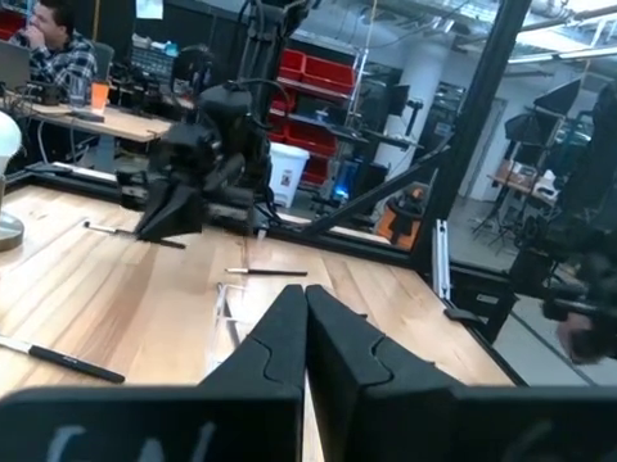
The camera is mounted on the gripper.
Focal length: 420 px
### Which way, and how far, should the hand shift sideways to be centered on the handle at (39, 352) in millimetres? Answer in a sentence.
To be in line with the handle at (39, 352), the fingertips should slide 198 mm left.

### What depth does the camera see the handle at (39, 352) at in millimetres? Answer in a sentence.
In camera coordinates, the handle at (39, 352) has a depth of 341 mm.

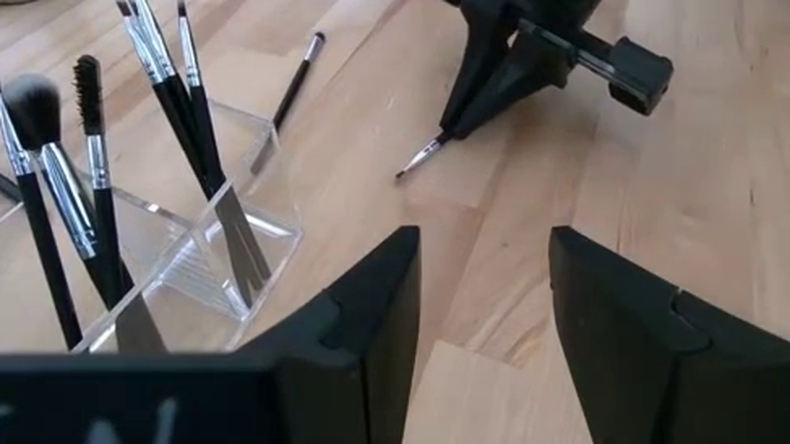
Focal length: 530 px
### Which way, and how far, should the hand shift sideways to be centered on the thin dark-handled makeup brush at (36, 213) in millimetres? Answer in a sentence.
To be in line with the thin dark-handled makeup brush at (36, 213), the fingertips should slide 161 mm left.

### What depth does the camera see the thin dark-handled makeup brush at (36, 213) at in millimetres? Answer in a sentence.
In camera coordinates, the thin dark-handled makeup brush at (36, 213) has a depth of 195 mm.

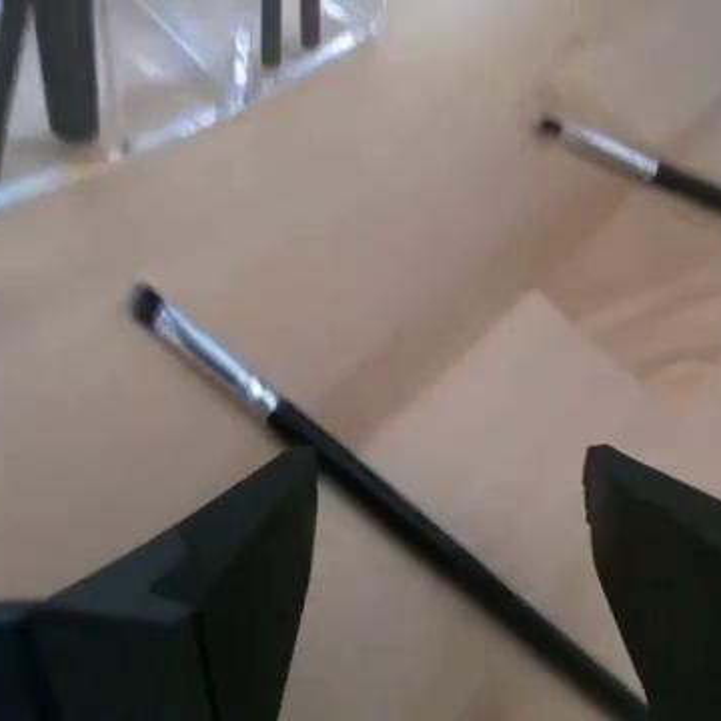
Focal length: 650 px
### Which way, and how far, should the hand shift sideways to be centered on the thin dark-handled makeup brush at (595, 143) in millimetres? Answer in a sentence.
To be in line with the thin dark-handled makeup brush at (595, 143), the fingertips should slide 51 mm right.

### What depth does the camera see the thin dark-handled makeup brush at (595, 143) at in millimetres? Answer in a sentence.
In camera coordinates, the thin dark-handled makeup brush at (595, 143) has a depth of 198 mm.

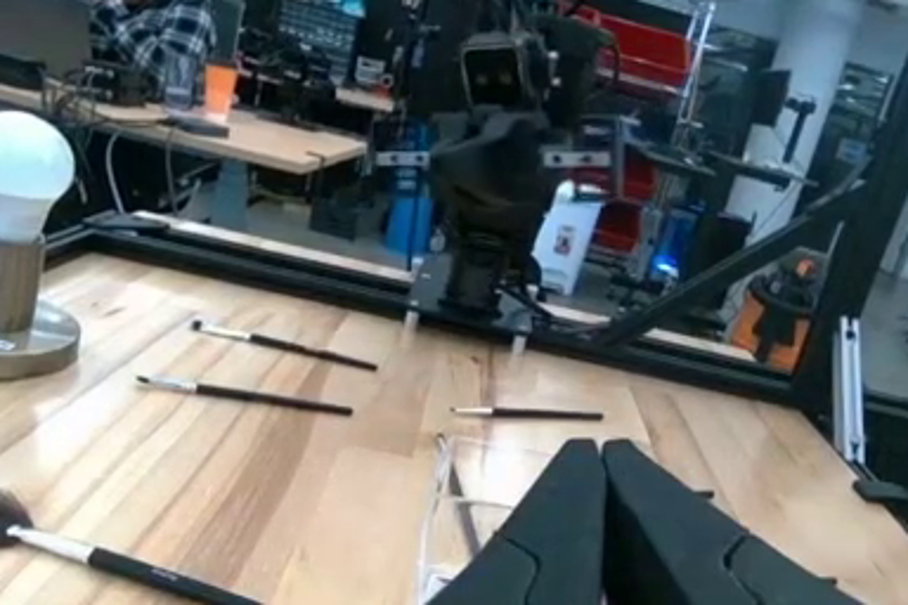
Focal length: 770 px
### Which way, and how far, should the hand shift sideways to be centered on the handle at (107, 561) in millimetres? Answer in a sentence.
To be in line with the handle at (107, 561), the fingertips should slide 201 mm left.

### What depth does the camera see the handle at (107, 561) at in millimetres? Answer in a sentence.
In camera coordinates, the handle at (107, 561) has a depth of 341 mm.

